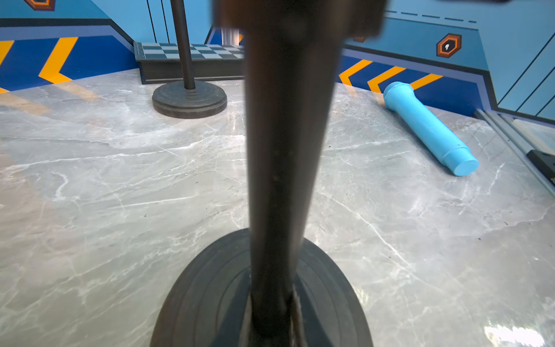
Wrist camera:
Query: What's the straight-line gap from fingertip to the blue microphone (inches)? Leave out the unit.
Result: 12.7
